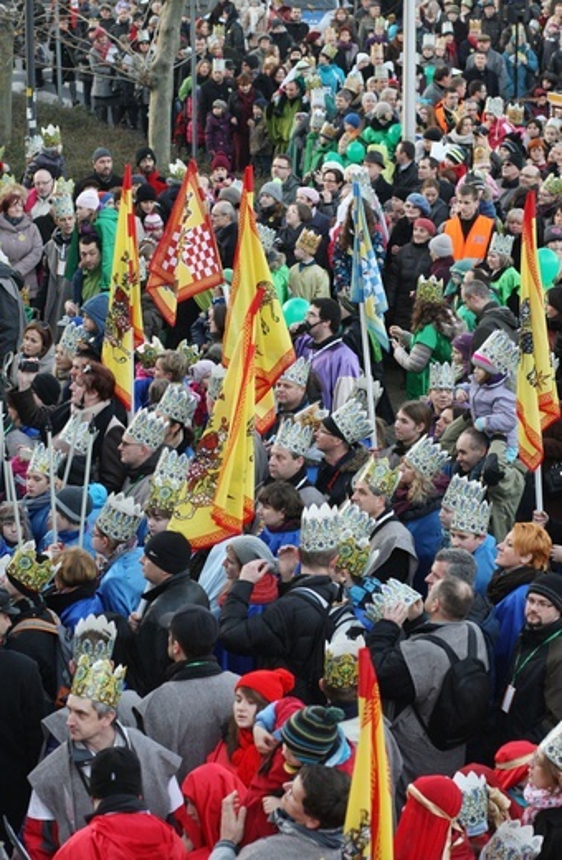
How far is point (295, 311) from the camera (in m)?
13.938
